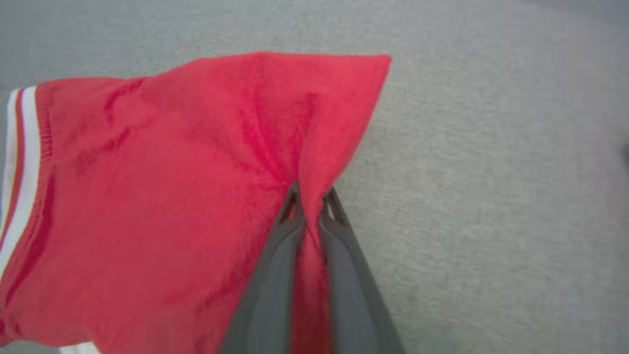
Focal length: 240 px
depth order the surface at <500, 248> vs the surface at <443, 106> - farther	the surface at <443, 106>
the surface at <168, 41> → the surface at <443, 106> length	22 cm
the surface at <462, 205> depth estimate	14 cm
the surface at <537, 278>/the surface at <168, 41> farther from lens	the surface at <168, 41>
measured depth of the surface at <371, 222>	14 cm
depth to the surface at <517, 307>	12 cm
